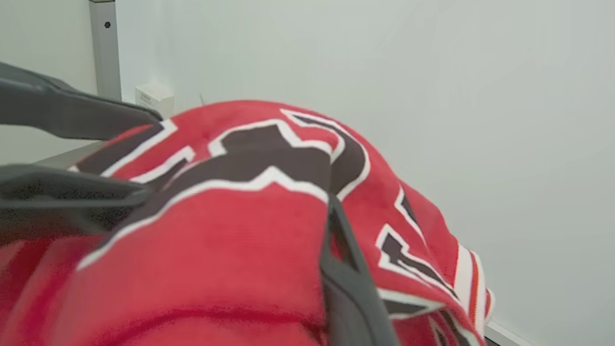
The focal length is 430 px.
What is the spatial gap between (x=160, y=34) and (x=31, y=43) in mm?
293

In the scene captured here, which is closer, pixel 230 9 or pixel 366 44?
pixel 366 44

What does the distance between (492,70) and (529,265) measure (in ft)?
0.97

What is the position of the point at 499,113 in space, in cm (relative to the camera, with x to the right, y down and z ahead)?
(25.9, -8.1, 57.0)

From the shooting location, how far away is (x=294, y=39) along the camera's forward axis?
0.73m

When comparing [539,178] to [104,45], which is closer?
[539,178]

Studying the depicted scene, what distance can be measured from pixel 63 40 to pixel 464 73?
2.212 feet

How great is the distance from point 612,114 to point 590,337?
1.107 ft

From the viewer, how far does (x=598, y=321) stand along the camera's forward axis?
0.59 meters

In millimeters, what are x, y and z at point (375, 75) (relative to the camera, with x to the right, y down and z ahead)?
(105, -153, 662)

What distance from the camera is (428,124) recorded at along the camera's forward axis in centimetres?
64.0

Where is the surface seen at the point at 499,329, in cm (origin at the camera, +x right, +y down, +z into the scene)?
(31.2, 25.6, 68.3)

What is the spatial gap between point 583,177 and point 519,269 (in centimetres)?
17.8

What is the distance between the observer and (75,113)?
0.12 metres

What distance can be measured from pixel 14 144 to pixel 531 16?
83.9cm

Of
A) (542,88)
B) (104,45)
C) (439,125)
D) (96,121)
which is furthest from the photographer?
(104,45)

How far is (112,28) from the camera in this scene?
786mm

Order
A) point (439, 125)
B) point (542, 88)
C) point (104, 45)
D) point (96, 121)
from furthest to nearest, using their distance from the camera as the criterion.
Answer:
point (104, 45) → point (439, 125) → point (542, 88) → point (96, 121)

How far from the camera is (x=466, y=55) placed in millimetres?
569

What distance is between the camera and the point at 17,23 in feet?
2.23

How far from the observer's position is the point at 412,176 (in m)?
0.69

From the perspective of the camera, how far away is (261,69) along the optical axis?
0.81 meters

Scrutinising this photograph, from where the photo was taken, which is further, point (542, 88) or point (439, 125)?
point (439, 125)
